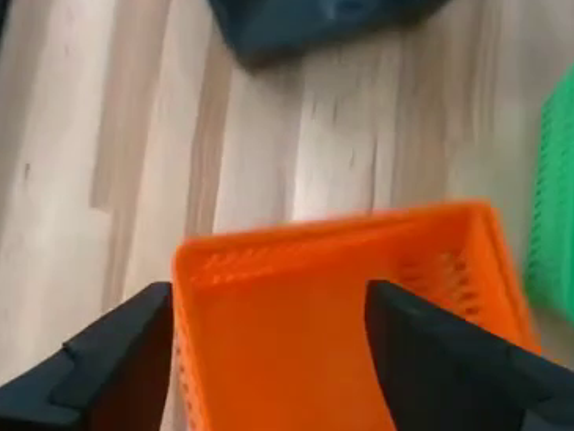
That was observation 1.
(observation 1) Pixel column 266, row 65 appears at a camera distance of 307 millimeters.
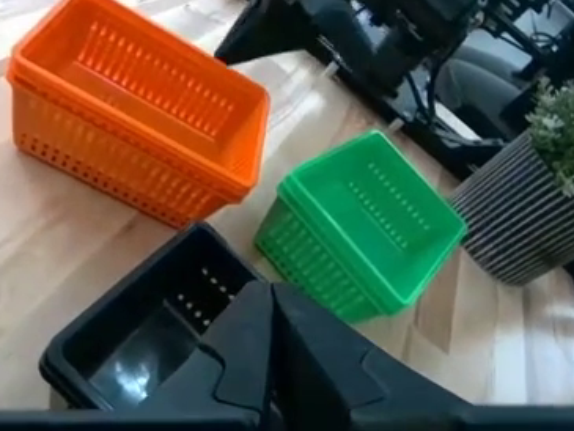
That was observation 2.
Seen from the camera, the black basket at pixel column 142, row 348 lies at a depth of 272 millimeters.
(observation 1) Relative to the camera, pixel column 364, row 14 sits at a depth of 296 millimeters.
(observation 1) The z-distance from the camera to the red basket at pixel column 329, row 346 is 271 millimeters.
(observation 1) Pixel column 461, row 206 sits 228 millimeters from the camera.
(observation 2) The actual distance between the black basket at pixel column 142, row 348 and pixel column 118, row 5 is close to 232 millimeters.
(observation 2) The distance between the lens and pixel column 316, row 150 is 528 millimeters.
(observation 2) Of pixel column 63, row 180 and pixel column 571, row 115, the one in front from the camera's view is pixel column 63, row 180.
